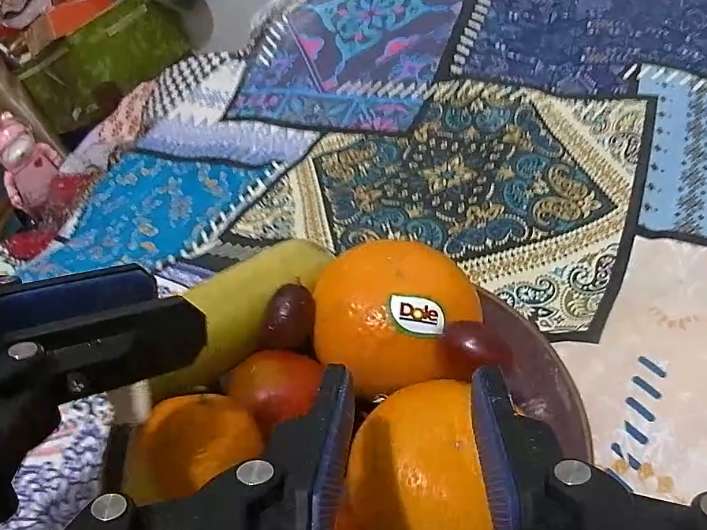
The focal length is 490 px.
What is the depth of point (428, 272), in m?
0.176
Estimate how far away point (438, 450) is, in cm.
13.4
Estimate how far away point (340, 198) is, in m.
0.298
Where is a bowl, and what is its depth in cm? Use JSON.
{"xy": [566, 404], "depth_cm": 17.2}
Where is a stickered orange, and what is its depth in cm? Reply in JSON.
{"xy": [393, 316], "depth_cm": 16.4}
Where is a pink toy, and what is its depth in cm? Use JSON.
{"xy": [27, 167], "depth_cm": 71.8}
